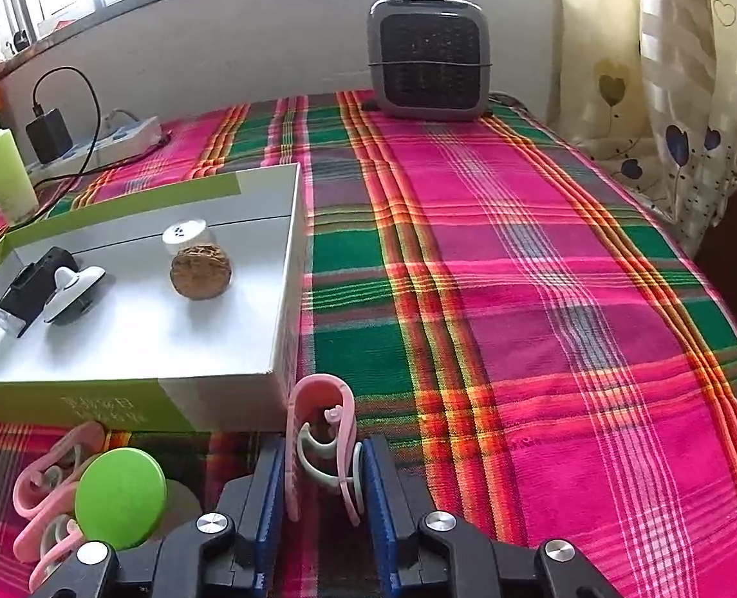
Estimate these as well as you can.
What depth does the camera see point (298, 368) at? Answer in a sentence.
The estimated depth of point (298, 368) from the camera is 15.4cm.
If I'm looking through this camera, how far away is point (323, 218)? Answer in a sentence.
In camera coordinates, point (323, 218) has a depth of 23.4cm.
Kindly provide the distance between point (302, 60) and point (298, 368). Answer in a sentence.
The distance of point (302, 60) from point (298, 368) is about 53.4cm.
